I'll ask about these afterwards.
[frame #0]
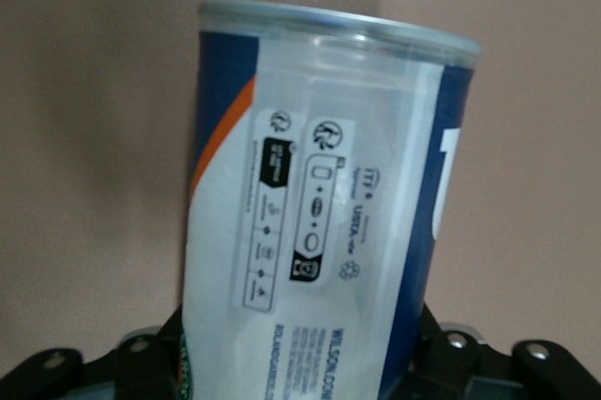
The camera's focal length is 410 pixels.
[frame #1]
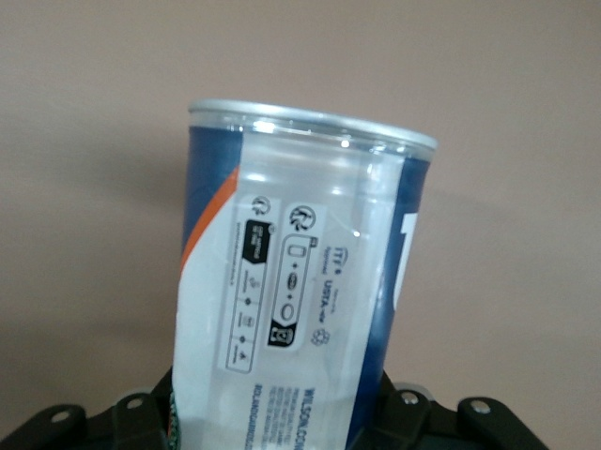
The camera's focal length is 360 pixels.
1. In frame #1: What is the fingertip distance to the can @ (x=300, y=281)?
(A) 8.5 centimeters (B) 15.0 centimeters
A
